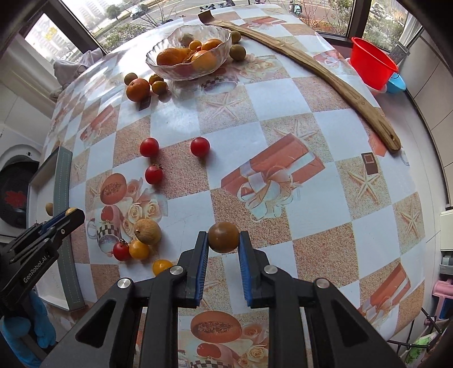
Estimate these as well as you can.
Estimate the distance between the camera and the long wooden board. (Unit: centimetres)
16.2
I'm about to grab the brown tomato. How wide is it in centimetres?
2.1
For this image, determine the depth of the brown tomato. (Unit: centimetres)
11.2
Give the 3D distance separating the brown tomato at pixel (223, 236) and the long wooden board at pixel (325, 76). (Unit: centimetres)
23.5
